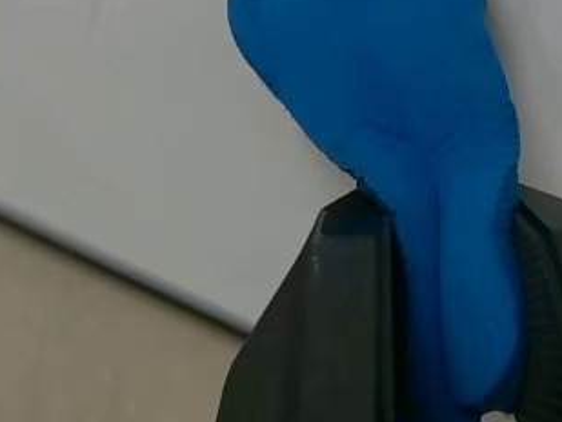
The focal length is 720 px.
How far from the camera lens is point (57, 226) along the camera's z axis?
151 millimetres

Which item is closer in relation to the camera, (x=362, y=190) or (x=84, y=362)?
(x=362, y=190)

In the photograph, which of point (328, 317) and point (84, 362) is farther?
point (84, 362)

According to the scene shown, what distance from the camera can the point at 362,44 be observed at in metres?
0.093

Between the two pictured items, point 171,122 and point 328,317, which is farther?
point 171,122

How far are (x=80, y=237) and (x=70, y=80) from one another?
0.117ft

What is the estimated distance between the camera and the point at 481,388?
0.249ft

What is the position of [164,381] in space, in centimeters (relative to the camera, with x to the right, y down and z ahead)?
(-2.3, 3.4, 15.4)

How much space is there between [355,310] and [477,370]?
0.72 inches

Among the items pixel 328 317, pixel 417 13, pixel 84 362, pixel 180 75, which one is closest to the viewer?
pixel 328 317

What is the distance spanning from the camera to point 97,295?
158 mm

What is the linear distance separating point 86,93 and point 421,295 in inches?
3.02

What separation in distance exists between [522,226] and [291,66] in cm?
3.8

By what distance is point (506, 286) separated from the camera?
0.077m

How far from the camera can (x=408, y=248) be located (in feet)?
0.264

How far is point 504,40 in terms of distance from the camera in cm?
10.0

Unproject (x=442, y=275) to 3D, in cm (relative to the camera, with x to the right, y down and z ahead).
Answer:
(1.8, 0.7, 8.0)

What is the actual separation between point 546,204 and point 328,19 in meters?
0.038

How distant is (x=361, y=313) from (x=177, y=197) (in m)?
0.076

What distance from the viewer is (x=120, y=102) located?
0.128 meters

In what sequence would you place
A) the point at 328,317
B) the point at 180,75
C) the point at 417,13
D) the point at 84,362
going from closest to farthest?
the point at 328,317 < the point at 417,13 < the point at 180,75 < the point at 84,362

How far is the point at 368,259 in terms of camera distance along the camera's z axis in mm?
70

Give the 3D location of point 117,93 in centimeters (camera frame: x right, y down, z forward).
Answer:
(-2.8, -2.1, 12.7)
